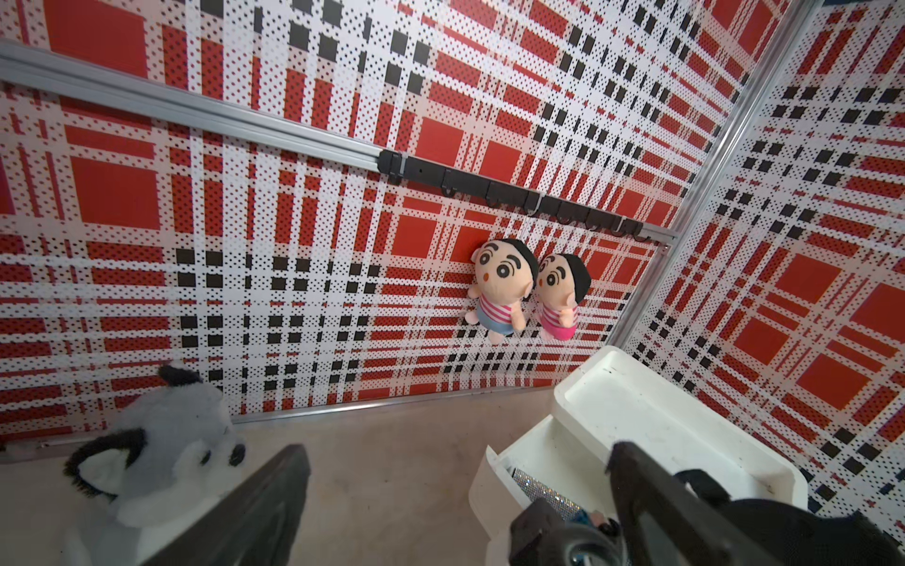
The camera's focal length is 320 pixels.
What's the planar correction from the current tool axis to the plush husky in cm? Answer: Shift it 25.9 centimetres left and 17.5 centimetres down.
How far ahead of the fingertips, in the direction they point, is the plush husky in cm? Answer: About 11.5 centimetres, forward only.
